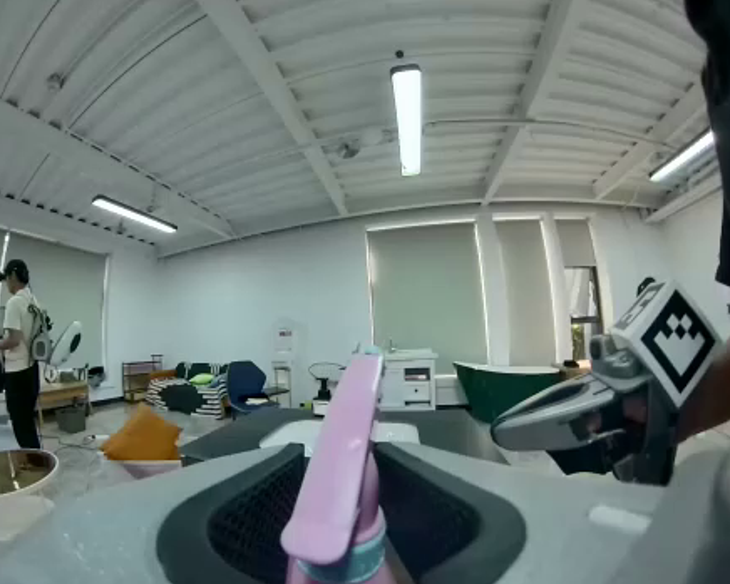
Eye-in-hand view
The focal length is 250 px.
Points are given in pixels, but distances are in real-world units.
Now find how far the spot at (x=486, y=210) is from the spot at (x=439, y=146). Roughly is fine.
about 1.4 meters
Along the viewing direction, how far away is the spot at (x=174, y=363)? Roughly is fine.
about 3.8 meters
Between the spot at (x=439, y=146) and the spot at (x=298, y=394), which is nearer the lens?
the spot at (x=439, y=146)
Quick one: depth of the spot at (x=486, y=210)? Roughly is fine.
about 3.6 meters
